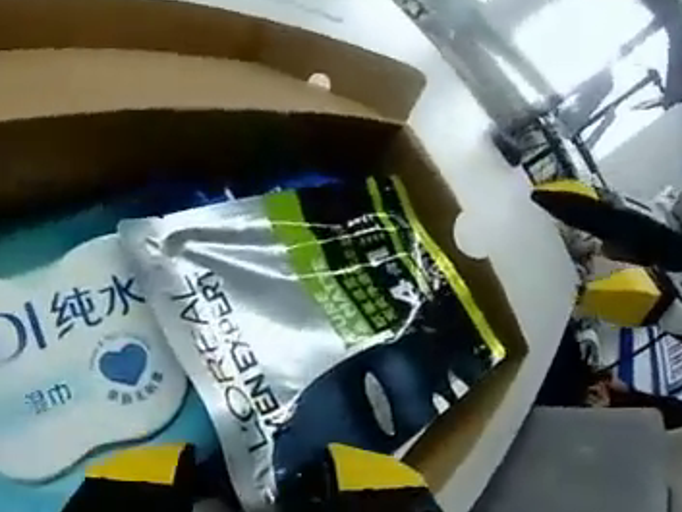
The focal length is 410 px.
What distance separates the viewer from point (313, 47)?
270mm

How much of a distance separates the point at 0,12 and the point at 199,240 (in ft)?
0.612

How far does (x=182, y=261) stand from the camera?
0.449 feet

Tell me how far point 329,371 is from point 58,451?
0.314 feet

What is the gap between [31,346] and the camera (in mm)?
98

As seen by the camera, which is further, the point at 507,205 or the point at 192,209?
the point at 507,205

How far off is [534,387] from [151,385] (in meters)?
0.425

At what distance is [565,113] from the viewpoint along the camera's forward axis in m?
0.935

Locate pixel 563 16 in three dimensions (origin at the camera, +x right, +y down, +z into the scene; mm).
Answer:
(2532, -2484, 3337)

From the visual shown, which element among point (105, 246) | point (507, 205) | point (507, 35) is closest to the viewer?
point (105, 246)

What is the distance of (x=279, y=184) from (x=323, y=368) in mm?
88

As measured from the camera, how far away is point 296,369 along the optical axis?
135 mm

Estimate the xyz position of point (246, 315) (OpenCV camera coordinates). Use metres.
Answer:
(-0.033, 0.021, 0.138)

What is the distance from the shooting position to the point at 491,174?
633mm

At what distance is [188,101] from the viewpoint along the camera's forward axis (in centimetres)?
12.5

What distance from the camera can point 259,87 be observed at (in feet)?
0.640

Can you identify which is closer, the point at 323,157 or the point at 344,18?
the point at 323,157

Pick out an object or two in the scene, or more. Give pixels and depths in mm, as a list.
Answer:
- blue wipes pack (0, 373): 88 mm
- silver pouch (298, 315): 150 mm
